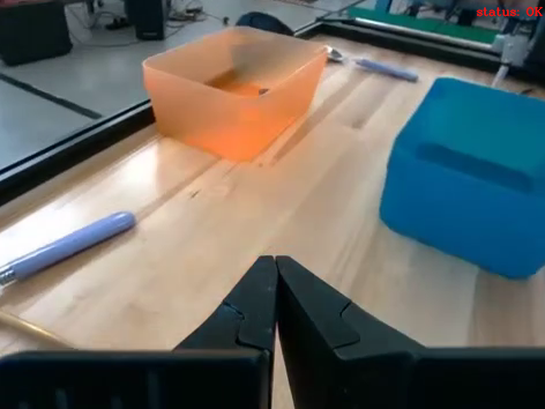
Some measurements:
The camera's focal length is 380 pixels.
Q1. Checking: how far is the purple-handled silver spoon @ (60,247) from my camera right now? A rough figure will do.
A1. 23 centimetres

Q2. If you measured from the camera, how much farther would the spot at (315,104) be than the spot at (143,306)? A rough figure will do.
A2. 25 centimetres

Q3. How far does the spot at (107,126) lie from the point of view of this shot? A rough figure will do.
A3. 34 centimetres

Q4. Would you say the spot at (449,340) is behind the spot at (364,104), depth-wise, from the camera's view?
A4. no

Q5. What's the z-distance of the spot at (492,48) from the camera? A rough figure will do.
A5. 69 centimetres

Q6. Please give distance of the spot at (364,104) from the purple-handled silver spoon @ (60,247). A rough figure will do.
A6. 39 centimetres

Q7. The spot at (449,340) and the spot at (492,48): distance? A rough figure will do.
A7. 64 centimetres

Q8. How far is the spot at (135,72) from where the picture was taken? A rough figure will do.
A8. 272 centimetres

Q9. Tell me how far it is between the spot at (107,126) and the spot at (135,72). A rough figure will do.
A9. 270 centimetres

